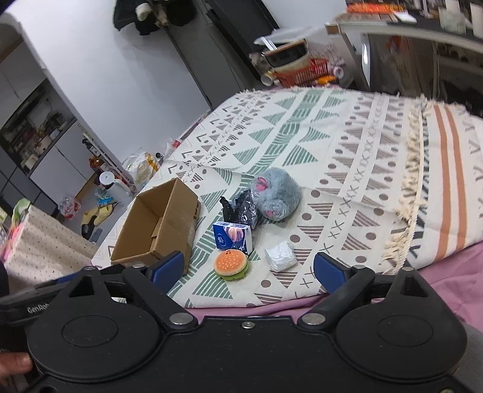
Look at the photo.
camera range to the burger toy	36.0 centimeters
depth to the red basket	69.5 centimeters
pixel of the patterned blanket	347,144
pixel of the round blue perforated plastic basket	no round blue perforated plastic basket in view
blue tissue pack position in the image	232,235
